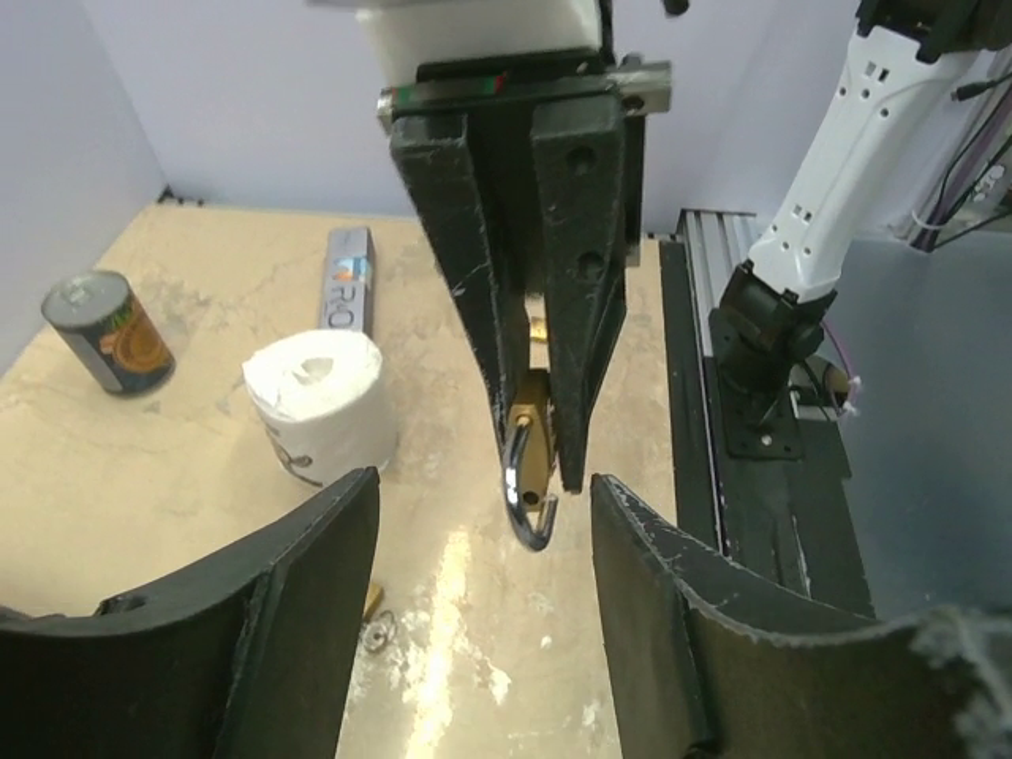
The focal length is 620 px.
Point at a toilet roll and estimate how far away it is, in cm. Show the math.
Pixel: (313, 383)
Endpoints: (265, 423), (385, 388)
Span in the image = √((385 − 265)² + (423 − 388)²) = 125 px
Real span ≈ 9.7 cm
Depth = focal length × real span / span in the image = 620 × 9.7 / 125 = 48.1 cm
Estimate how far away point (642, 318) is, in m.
0.709
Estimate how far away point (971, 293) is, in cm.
72.6
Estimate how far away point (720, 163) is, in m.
0.776
